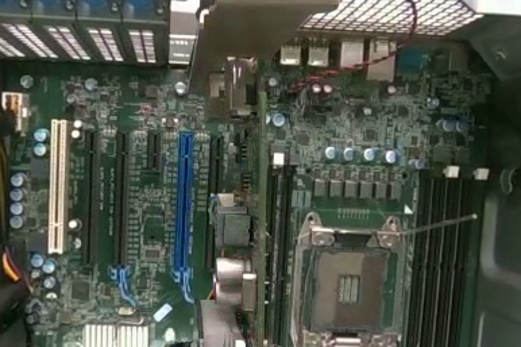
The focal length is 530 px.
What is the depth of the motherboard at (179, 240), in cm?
35.9
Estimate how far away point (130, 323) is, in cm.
35.6
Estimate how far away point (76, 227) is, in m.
0.350
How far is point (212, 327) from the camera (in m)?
0.142
